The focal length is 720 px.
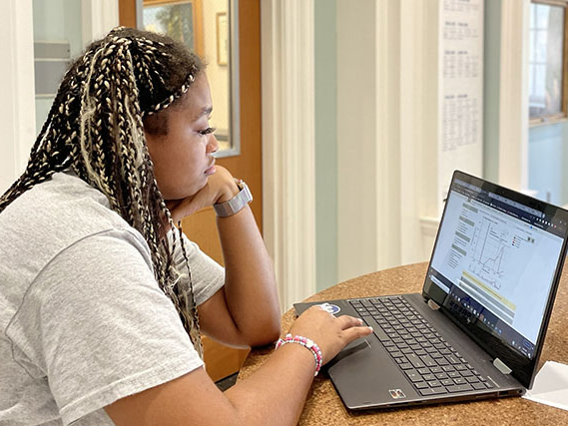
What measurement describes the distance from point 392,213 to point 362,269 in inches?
11.4

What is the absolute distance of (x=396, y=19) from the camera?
305cm

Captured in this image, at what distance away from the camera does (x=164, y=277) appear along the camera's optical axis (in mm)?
1122

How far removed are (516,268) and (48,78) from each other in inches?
58.7

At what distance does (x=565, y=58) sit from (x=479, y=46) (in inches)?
89.6

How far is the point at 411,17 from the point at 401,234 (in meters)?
0.94

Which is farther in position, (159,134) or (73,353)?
(159,134)

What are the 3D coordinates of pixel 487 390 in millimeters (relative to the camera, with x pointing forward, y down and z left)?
(1041, 256, -293)

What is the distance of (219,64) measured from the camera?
2.85 metres

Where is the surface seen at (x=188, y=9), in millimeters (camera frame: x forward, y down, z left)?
(2674, -753, 354)

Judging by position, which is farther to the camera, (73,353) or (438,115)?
(438,115)

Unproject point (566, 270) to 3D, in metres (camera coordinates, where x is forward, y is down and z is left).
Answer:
(1.68, 0.13, -0.65)

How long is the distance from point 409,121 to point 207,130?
85.9 inches

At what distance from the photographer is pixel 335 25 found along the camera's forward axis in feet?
10.4

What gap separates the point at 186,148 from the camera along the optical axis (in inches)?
42.1

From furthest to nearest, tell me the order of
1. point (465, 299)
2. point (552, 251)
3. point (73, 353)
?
point (465, 299) → point (552, 251) → point (73, 353)

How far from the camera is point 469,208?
1.29 meters

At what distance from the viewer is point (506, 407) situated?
1019 mm

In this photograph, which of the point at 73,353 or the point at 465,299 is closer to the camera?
the point at 73,353

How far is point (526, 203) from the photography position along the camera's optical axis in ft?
3.69

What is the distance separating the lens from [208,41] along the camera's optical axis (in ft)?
9.14

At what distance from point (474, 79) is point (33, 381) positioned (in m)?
2.99

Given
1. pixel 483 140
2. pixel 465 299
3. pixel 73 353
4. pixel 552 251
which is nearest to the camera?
pixel 73 353
